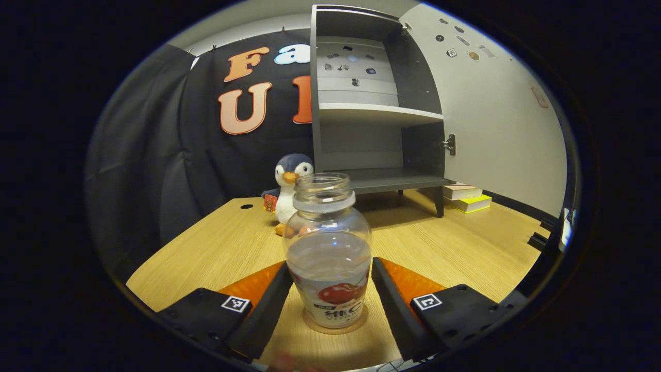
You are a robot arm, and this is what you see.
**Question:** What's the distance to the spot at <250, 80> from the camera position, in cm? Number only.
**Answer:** 65

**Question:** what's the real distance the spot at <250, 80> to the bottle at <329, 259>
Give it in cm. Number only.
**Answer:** 101

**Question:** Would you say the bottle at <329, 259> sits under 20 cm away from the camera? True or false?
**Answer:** true

